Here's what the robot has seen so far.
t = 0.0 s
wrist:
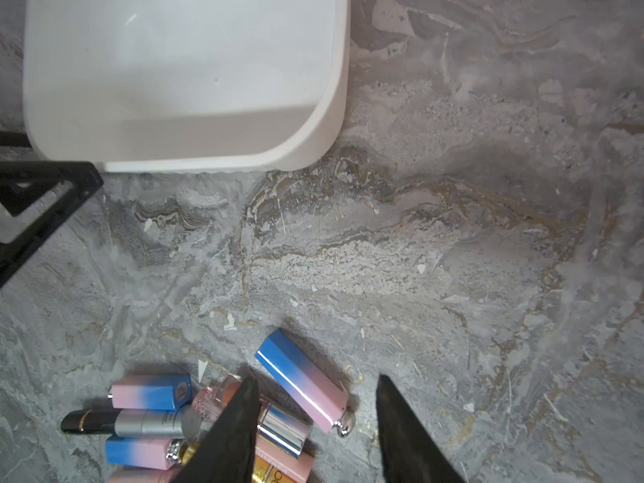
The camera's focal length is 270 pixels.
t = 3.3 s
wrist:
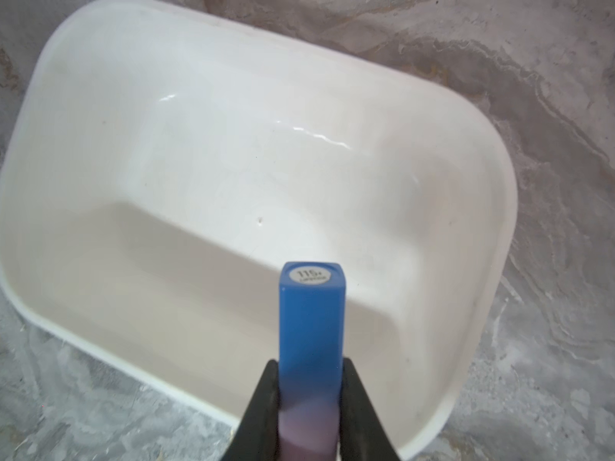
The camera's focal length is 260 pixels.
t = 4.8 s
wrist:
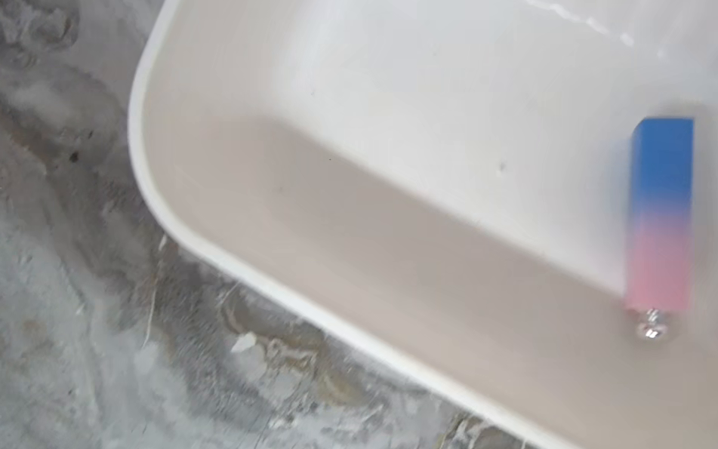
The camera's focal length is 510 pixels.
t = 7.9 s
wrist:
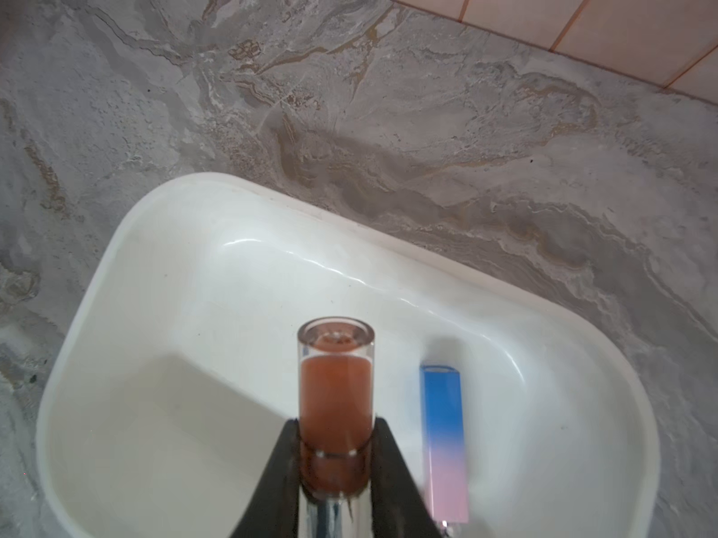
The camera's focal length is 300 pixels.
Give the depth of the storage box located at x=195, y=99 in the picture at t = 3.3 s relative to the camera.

Approximately 191 mm

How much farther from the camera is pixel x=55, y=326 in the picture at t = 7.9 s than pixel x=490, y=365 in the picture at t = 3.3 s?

35 mm

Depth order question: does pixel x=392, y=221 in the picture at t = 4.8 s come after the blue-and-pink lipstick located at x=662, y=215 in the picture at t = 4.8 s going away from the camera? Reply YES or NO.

YES

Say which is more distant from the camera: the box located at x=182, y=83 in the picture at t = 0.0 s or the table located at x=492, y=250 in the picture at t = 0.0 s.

The box

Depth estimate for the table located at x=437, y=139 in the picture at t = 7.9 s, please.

Approximately 209 mm

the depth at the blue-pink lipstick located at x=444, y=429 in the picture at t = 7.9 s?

Approximately 166 mm

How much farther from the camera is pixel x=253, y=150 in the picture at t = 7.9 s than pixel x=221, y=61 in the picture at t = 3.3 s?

42 mm

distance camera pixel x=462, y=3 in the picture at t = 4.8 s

Approximately 237 mm

